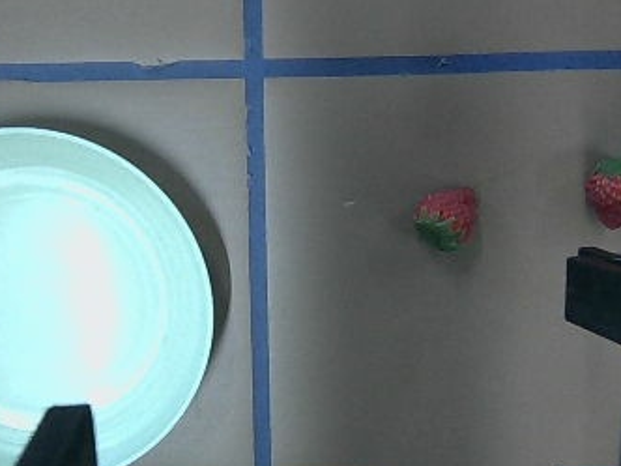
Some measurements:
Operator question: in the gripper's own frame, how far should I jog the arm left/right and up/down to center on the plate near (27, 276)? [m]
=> Go 0.164 m to the left and 0.060 m down.
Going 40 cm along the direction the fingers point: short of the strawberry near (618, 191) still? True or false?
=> False.
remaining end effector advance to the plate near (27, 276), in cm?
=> Roughly 31.0 cm ahead of the tips.
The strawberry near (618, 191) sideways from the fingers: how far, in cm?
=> Around 14.6 cm to the right.
